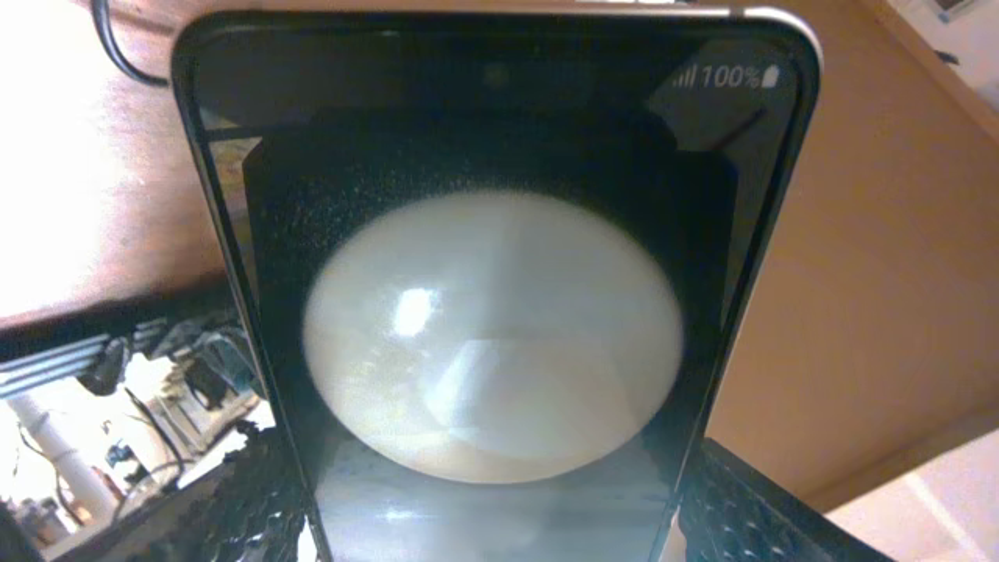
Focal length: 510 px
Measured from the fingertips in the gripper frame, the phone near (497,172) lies one millimetre right, fifty-seven millimetres up and eight millimetres back.
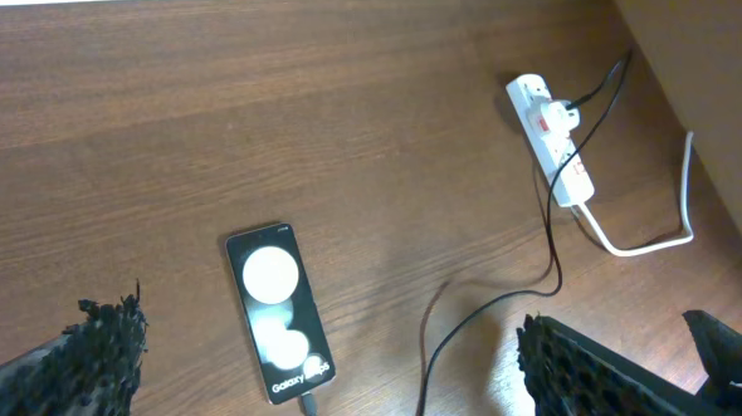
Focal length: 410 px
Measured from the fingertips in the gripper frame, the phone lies forty-eight millimetres left, two hundred thirty-nine millimetres down and two hundred twenty-four millimetres forward.
